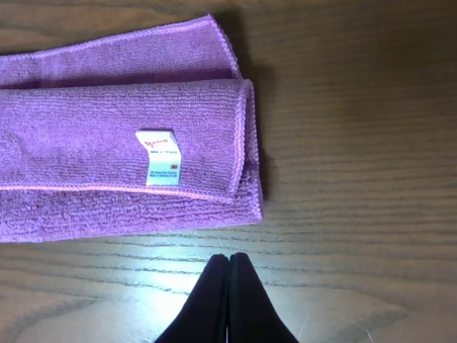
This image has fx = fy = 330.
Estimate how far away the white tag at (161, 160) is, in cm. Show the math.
Real size ~ 3.2 cm
Opposite edges: (155, 130), (166, 185)
Size in pixels = sqrt((166 - 155)**2 + (185 - 130)**2) = 56 px
Depth = focal length * real size / size in pixels = 330 * 3.2 / 56 = 18.9 cm
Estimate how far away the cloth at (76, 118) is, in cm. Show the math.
Real size ~ 12.1 cm
Opposite edges: (70, 47), (86, 235)
Size in pixels = sqrt((86 - 70)**2 + (235 - 47)**2) = 189 px
Depth = focal length * real size / size in pixels = 330 * 12.1 / 189 = 21.1 cm
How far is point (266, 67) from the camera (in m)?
0.195
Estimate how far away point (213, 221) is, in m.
0.184
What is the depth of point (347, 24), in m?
0.186
